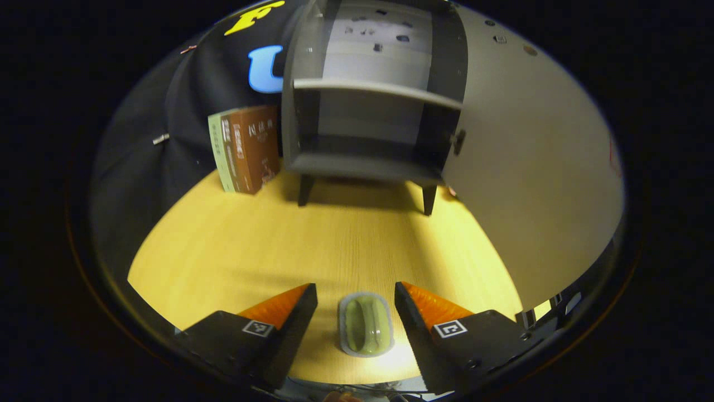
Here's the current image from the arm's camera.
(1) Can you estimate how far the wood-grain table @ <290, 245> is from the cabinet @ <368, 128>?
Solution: approximately 49 cm
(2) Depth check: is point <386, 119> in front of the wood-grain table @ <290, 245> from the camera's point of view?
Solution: no
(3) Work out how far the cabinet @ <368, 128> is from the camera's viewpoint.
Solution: approximately 57 cm
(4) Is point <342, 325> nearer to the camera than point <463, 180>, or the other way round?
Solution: point <342, 325>
